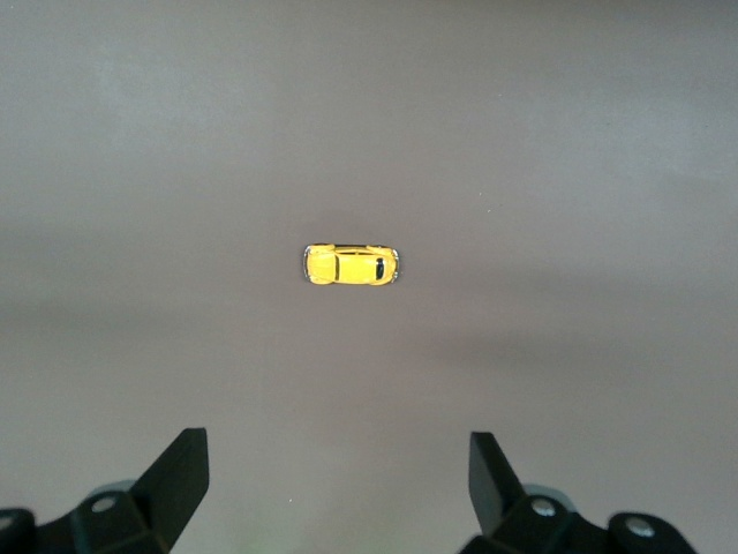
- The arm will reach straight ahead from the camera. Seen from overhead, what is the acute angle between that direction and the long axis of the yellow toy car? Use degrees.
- about 90 degrees
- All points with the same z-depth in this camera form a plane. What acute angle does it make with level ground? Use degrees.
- about 13 degrees
